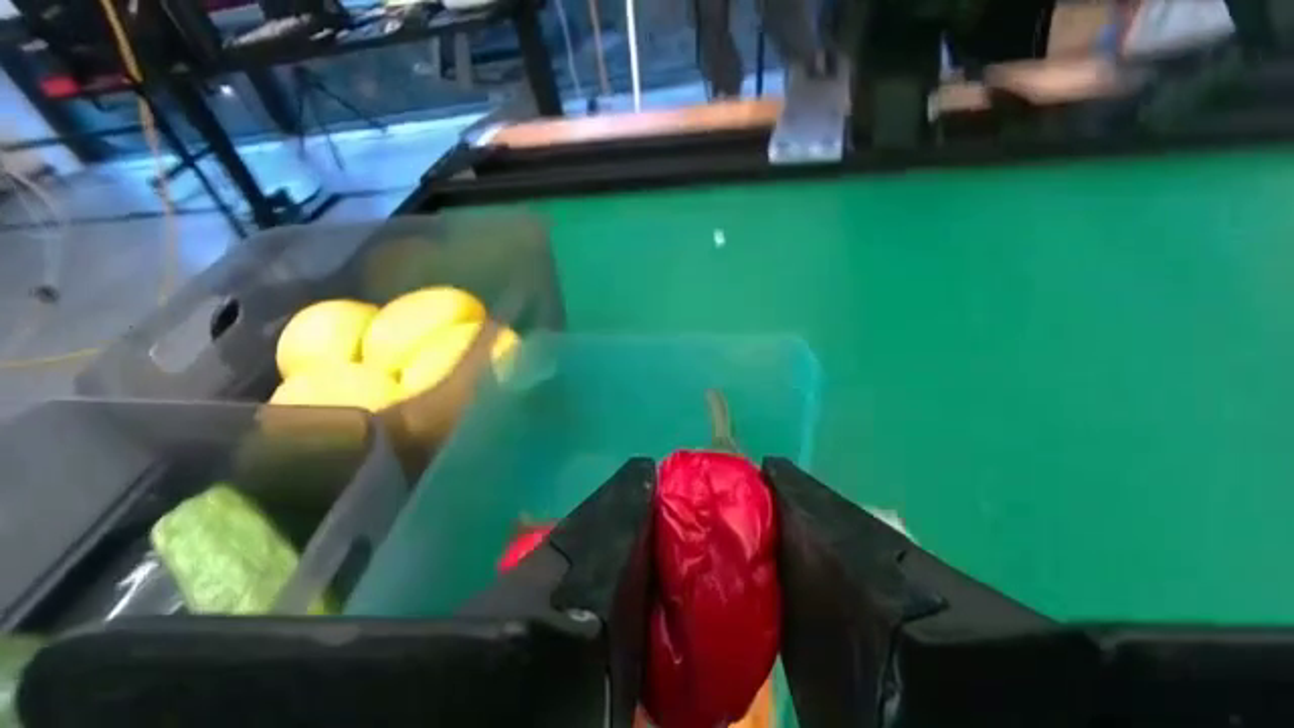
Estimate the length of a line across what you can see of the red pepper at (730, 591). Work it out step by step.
Real span ≈ 1.6 cm
Edges: (657, 587), (779, 594)
Span in the image = √((779 − 657)² + (594 − 587)²) = 122 px
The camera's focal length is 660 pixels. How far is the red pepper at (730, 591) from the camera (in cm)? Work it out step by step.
Depth = focal length × real span ÷ span in the image = 660 × 1.6 ÷ 122 = 8.7 cm
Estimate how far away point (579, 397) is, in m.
0.286
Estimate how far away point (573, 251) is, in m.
0.451
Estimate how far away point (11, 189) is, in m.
3.348
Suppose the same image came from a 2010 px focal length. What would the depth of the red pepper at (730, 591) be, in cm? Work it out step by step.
Depth = focal length × real span ÷ span in the image = 2010 × 1.6 ÷ 122 = 26.4 cm
